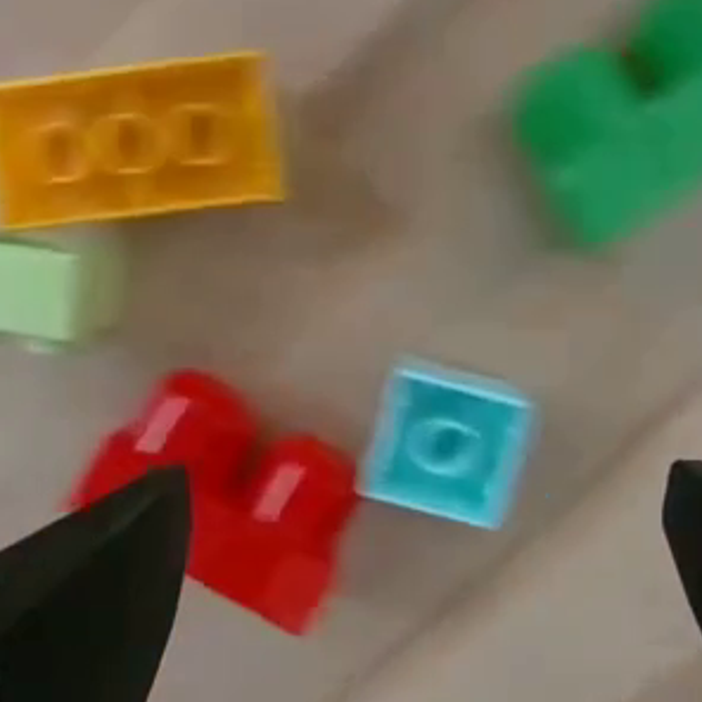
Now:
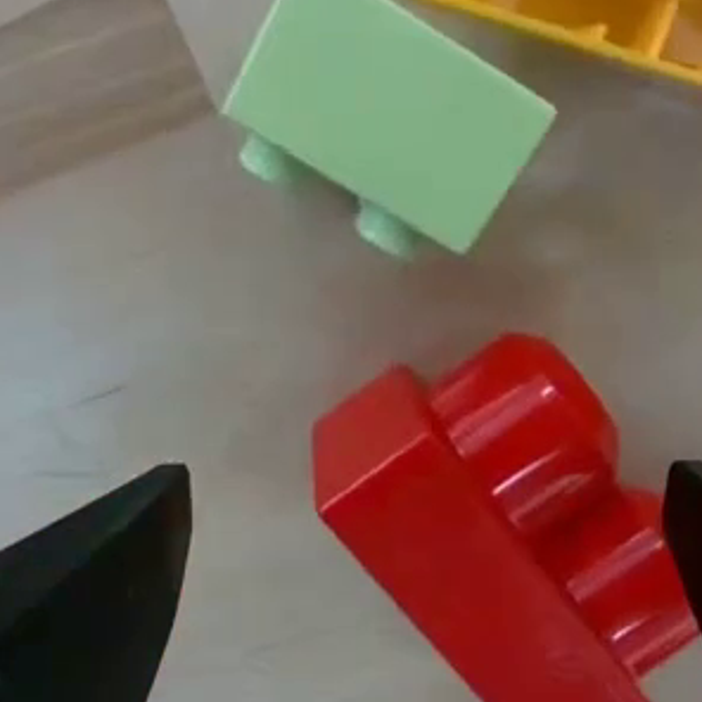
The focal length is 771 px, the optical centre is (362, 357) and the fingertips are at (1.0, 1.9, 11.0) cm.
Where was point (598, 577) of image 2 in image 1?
[270, 503]
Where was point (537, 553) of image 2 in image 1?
[224, 500]
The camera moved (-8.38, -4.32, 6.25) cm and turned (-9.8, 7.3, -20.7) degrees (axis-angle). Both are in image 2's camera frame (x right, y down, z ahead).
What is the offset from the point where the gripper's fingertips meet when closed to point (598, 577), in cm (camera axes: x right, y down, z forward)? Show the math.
Same point in image 1: (270, 503)
Lens distortion: small
Corrected for the turn = (270, 503) rotated by (9.8, -7.3, 20.7) degrees = (149, 314)
Disparity in x = 149 - 598 = -449 px
Pixels from centre = 149 - 362 = -213 px
Depth = (focal length * move right - pixels from centre * move ahead) / disparity = (771 * (-8.38) - (-213) * 6.25) / (-449) = (-6460.98 - (-1331.25)) / (-449) = -5129.73 / (-449) = 11.4 cm
Right of the camera = (x - centre x) * depth / focal length = (598 - 362) * 11.4 / 771 = 3.5 cm
Down from the camera = (y - centre y) * depth / focal length = (577 - 357) * 11.4 / 771 = 3.3 cm
Offset = (right, down, depth) - fingertips = (3.5, 3.3, 11.4) - (1.0, 1.9, 11.0) = (2.5, 1.4, 0.4) cm
Would closing now pinch that exact spot? maybe
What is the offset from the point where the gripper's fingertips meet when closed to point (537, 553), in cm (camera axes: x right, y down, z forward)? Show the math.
Same point in image 1: (224, 500)
Lens distortion: small
Corrected for the turn = (224, 500) rotated by (9.8, -7.3, 20.7) degrees = (104, 295)
Disparity in x = 104 - 537 = -433 px
Pixels from centre = 104 - 362 = -258 px
Depth = (focal length * move right - pixels from centre * move ahead) / disparity = (771 * (-8.38) - (-258) * 6.25) / (-433) = (-6460.98 - (-1612.5)) / (-433) = -4848.48 / (-433) = 11.2 cm
Right of the camera = (x - centre x) * depth / focal length = (537 - 362) * 11.2 / 771 = 2.5 cm
Down from the camera = (y - centre y) * depth / focal length = (553 - 357) * 11.2 / 771 = 2.8 cm
Offset = (right, down, depth) - fingertips = (2.5, 2.8, 11.2) - (1.0, 1.9, 11.0) = (1.5, 0.9, 0.2) cm
Would closing now pinch that exact spot? yes
